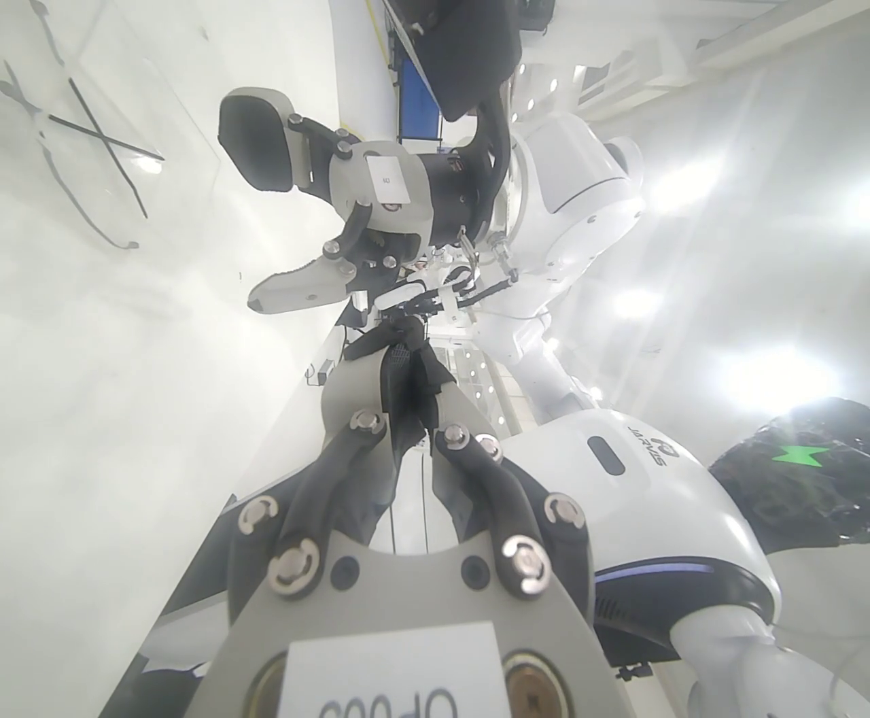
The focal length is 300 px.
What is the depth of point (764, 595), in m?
0.327
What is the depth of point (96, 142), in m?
0.186
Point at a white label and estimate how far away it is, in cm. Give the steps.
Position in the image: (445, 672)
Opposite edges: (285, 670), (501, 670)
Size in the image = 501 - 285 = 216 px
True size ~ 3.2 cm
Distance from the camera = focal length * true size / size in the image = 300 * 3.2 / 216 = 4.4 cm
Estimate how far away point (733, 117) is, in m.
3.520
